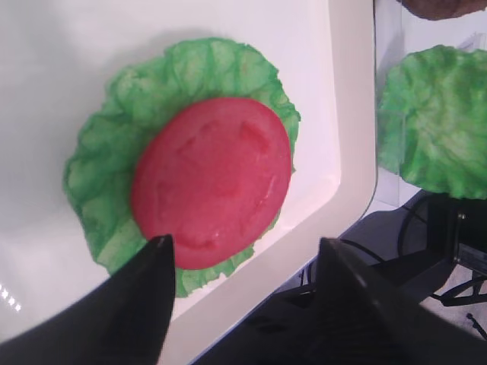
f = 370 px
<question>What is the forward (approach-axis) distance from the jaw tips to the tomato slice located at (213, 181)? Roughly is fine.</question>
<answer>around 47 mm</answer>
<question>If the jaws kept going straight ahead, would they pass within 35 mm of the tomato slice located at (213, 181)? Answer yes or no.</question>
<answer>yes</answer>
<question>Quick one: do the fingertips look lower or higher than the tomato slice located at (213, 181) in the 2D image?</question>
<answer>lower</answer>
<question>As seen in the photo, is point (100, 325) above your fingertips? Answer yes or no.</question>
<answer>no</answer>
